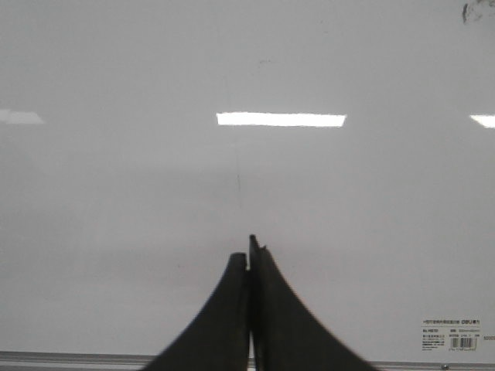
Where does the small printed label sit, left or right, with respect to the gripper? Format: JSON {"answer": "right"}
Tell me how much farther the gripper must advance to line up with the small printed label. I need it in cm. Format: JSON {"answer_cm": 16.1}
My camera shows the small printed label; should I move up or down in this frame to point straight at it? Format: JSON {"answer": "down"}
